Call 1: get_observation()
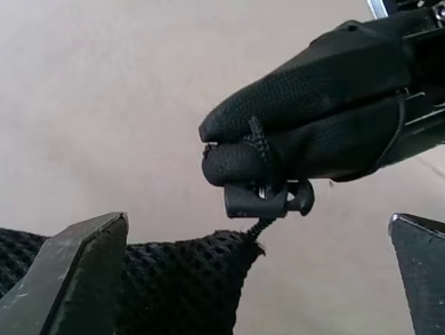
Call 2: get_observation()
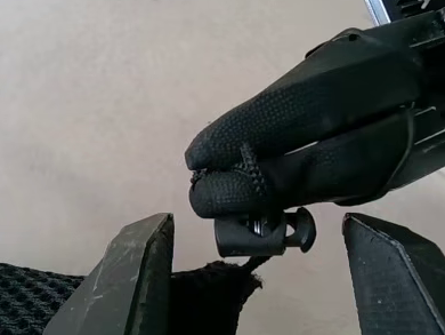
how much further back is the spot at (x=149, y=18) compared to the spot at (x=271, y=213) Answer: 0.20 m farther.
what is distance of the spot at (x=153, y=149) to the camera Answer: Somewhere near 0.23 m.
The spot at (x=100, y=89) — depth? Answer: Roughly 0.24 m.
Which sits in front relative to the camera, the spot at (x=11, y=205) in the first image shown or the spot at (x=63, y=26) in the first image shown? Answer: Should be the spot at (x=11, y=205) in the first image shown.
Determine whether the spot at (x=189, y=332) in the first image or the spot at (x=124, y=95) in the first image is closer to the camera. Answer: That's the spot at (x=189, y=332) in the first image.
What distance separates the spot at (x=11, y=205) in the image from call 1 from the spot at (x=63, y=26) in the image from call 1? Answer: Roughly 0.12 m in a straight line.
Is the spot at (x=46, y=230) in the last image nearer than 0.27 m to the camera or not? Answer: yes
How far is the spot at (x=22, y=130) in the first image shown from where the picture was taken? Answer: The camera is 0.20 m from the spot at (x=22, y=130) in the first image shown.
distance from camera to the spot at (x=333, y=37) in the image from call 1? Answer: The spot at (x=333, y=37) in the image from call 1 sits about 0.12 m away.
